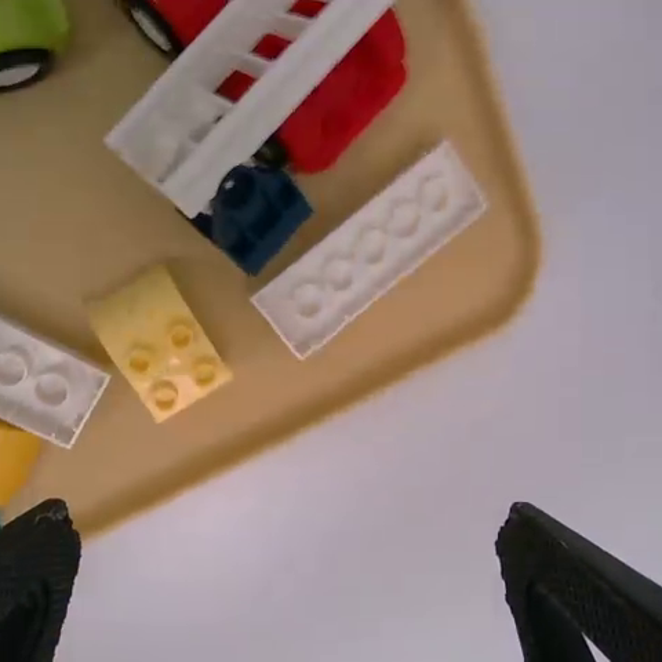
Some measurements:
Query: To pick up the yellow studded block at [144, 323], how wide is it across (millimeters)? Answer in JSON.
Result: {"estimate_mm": 31}
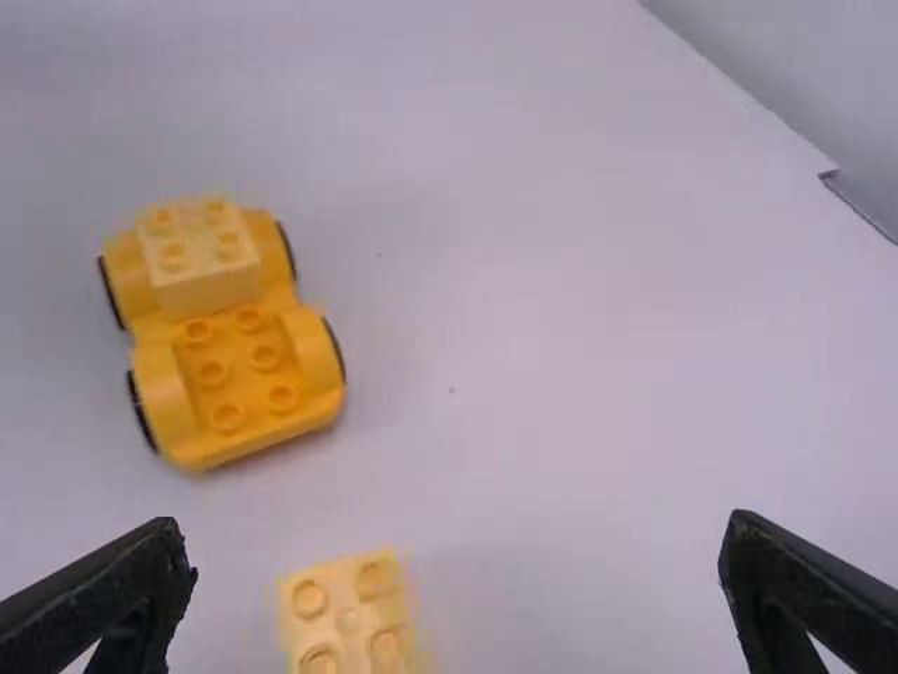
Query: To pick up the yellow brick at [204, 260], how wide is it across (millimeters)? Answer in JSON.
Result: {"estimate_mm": 32}
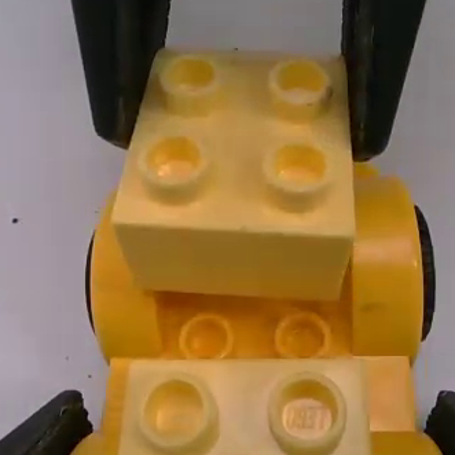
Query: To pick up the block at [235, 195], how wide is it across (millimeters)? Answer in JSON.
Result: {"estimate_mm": 33}
